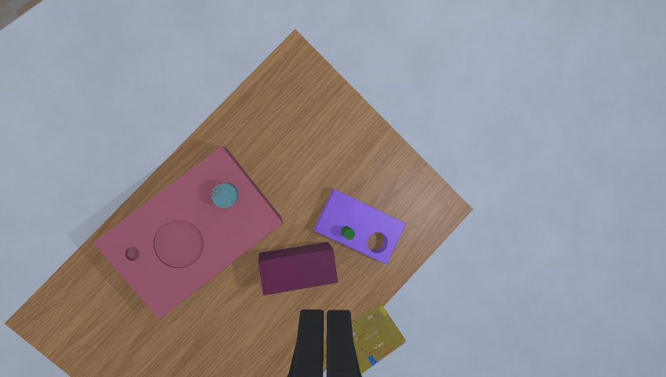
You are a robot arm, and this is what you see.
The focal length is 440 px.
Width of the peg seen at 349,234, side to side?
1 centimeter.

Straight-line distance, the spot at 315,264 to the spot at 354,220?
6 centimeters.

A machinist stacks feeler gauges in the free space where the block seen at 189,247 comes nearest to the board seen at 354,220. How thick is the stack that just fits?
4 centimeters.

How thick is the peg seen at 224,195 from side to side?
2 centimeters.

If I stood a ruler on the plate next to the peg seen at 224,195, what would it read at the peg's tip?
2 centimeters.

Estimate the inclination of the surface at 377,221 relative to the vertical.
90°.

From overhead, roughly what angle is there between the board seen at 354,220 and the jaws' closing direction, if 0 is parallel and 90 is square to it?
25°.

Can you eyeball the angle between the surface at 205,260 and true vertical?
89°.

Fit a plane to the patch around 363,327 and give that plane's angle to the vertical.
90°.

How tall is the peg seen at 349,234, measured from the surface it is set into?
2 centimeters.

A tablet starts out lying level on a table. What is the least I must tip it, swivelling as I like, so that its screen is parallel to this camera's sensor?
8°.

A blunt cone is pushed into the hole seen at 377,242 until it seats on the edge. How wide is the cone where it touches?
2 centimeters.

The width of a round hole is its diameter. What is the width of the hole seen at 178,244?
5 centimeters.

